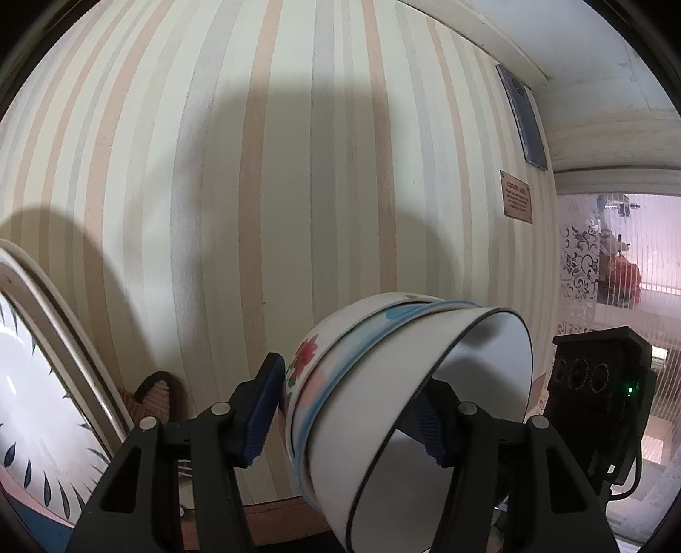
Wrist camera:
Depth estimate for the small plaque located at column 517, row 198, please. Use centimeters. ~25 cm
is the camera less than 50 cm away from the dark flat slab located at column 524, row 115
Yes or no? yes
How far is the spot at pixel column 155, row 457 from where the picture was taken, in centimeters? ~5 cm
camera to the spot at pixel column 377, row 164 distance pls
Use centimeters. ~17 cm
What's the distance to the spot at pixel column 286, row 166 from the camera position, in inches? ~5 in
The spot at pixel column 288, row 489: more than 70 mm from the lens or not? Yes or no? yes
